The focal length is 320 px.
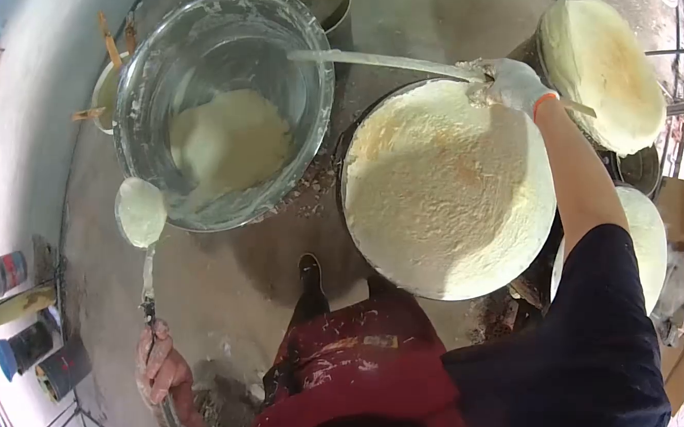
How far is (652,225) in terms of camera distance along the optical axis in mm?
455

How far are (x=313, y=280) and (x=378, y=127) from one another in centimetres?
81.9

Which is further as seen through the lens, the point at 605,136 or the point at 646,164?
the point at 646,164

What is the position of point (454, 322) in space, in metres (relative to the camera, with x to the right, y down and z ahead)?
(0.522, 0.510, 1.356)

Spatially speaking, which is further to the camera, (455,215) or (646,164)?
(646,164)

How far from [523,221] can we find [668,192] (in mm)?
1631

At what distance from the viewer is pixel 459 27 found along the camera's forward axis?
111.5 cm

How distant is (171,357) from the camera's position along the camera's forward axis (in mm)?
273

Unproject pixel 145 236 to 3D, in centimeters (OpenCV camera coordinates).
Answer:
(-24.8, 1.7, 34.0)

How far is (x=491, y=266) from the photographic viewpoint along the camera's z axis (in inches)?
20.03

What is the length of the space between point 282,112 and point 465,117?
0.456 meters

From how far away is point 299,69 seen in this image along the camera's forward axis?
72.3cm

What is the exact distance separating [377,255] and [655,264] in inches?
26.13

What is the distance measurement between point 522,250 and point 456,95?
303mm

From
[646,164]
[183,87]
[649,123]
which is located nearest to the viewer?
[649,123]

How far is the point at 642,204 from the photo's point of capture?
0.454m

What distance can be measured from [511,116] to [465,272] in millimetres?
292

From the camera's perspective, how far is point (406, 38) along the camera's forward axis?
1.176 meters

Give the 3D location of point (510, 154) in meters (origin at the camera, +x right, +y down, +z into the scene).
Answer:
(0.283, -0.110, 0.486)

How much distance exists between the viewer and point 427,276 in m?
0.515

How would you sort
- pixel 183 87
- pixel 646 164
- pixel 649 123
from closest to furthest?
1. pixel 649 123
2. pixel 183 87
3. pixel 646 164

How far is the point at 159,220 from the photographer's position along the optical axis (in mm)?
342

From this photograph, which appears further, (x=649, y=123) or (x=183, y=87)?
(x=183, y=87)
